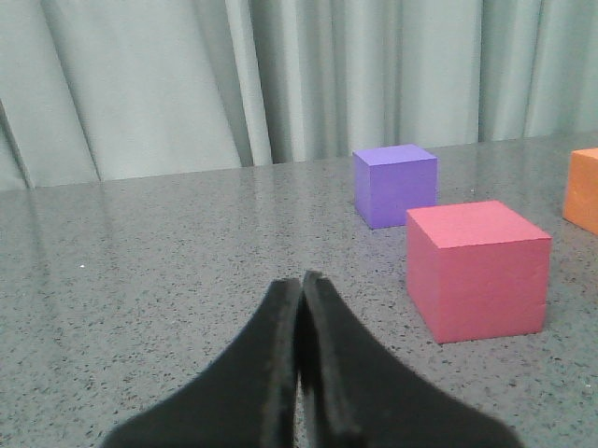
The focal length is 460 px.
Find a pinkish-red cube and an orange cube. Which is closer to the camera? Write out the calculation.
Pinkish-red cube: pixel (476, 269), depth: about 24.1 cm
Orange cube: pixel (584, 189), depth: about 36.9 cm
Depths: 24.1 < 36.9
Answer: pinkish-red cube
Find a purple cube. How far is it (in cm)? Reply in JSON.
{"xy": [394, 183], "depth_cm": 39.8}
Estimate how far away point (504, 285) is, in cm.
24.5
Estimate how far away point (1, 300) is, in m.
0.344
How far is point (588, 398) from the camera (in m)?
0.211
